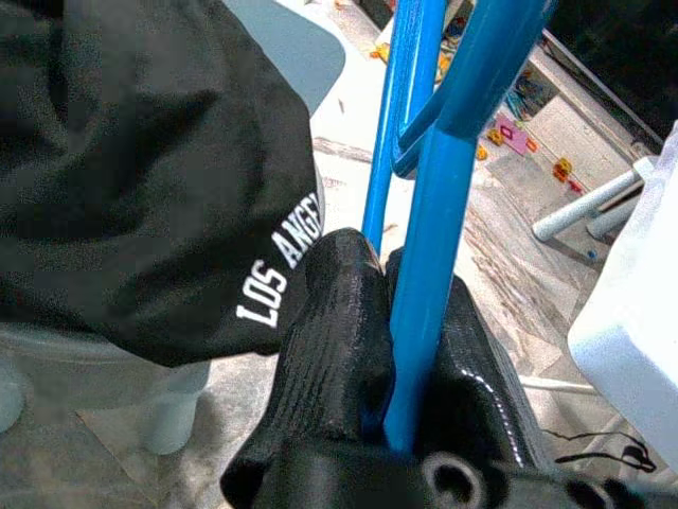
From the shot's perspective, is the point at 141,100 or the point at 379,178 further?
the point at 141,100

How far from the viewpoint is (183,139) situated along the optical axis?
23.0 cm

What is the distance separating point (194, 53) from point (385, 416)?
0.826ft

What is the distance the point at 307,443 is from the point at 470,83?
0.055m

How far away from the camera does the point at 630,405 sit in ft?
0.796

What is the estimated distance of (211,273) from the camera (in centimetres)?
23.2

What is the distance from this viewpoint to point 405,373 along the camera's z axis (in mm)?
64

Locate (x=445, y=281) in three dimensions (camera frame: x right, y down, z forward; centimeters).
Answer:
(1.6, 0.4, 6.4)

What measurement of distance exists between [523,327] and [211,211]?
1276 millimetres

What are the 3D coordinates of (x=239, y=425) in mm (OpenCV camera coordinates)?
(-180, 313, 786)

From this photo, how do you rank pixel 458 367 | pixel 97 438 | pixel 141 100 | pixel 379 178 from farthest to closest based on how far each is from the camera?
pixel 97 438, pixel 141 100, pixel 379 178, pixel 458 367

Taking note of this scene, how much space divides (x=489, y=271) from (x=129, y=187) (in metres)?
1.303

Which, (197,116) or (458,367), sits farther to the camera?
(197,116)

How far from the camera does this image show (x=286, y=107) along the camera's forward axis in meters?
0.315

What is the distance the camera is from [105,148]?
20.5 cm

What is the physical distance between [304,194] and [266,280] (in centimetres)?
6.2

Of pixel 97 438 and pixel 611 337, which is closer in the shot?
pixel 611 337

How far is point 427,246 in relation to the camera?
0.063 meters

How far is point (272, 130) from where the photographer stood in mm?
288

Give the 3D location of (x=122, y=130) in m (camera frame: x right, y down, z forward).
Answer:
(-0.104, -0.058, 0.207)

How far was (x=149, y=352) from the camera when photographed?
0.217m

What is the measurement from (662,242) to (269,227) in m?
0.301

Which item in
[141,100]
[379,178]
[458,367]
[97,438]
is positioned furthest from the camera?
[97,438]
